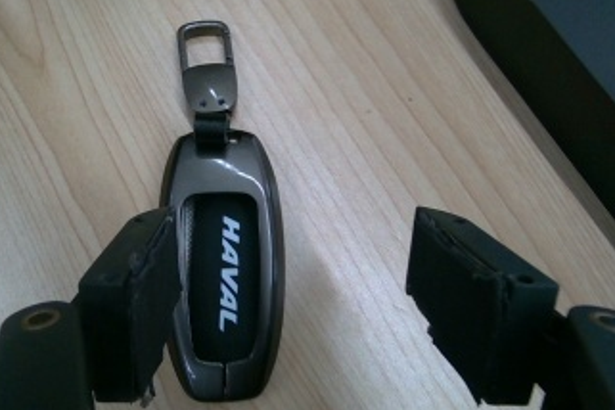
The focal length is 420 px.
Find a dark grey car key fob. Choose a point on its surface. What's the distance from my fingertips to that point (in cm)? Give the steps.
Where the fingertips would meet: pixel (290, 244), depth ≈ 11.2 cm
Dark grey car key fob: pixel (221, 190), depth ≈ 13.6 cm
Forward = object depth - fingertip depth = 13.6 - 11.2 = 2.4 cm
Right of the fingertips ≈ -2.1 cm
Down from the fingertips ≈ -1.6 cm
Total distance = √(forward² + right² + down²) = √(2.4² + (-2.1)² + (-1.6)²) = 3.6 cm
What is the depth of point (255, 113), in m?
0.164
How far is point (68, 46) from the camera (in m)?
0.166
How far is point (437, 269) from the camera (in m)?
0.087
